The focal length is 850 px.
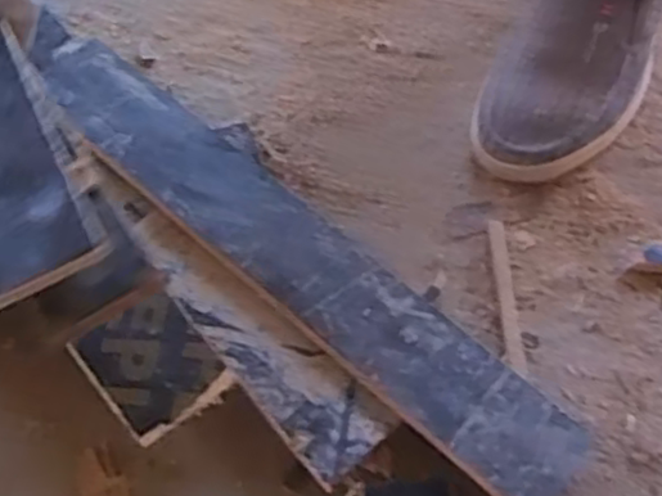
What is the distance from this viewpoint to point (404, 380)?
1.617 ft

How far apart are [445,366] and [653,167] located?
217mm

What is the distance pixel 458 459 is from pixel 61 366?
0.791 ft

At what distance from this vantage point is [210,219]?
20.74 inches

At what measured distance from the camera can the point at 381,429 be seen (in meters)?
0.49

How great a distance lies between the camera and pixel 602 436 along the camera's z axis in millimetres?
509

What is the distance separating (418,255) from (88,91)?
24.8 cm

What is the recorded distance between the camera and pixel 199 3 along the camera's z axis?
657 mm

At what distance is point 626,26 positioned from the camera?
57.1 centimetres

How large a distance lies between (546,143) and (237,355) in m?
0.24

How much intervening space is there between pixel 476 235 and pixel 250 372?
177 millimetres

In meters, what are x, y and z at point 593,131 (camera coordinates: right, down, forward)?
(0.177, -0.079, 0.564)

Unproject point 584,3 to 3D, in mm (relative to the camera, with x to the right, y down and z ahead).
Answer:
(174, -168, 565)

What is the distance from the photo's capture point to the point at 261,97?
0.62 m

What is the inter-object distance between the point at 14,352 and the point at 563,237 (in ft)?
1.17

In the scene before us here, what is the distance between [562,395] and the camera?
0.52 metres

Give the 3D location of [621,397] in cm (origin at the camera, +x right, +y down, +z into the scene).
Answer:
(17.4, 8.8, 51.8)

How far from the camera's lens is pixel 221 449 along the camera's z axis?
51.5 centimetres
